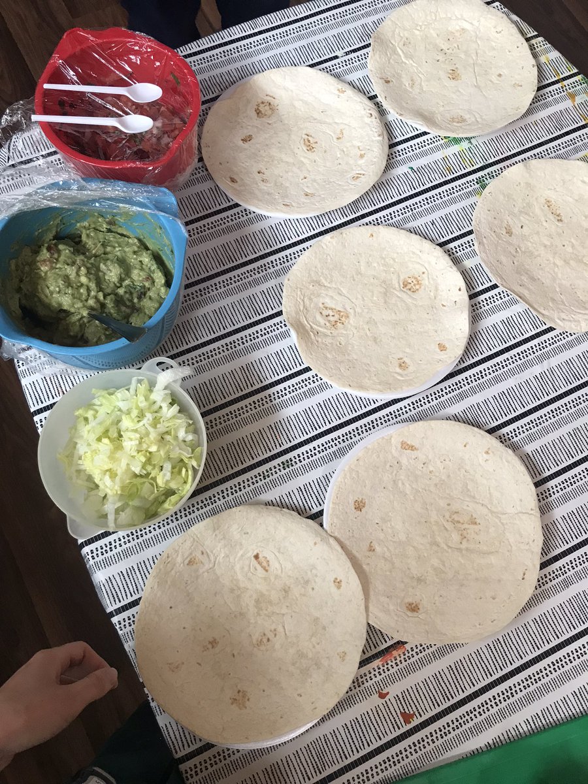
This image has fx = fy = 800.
Judging by eye, the flour tortilla at (250, 626) is 86 cm from the camera.
The estimated depth of pixel (564, 647) from the camera is 90 cm.
Relative to the camera, the white plastic bowl at (67, 421) sits at a depth of 86 cm.
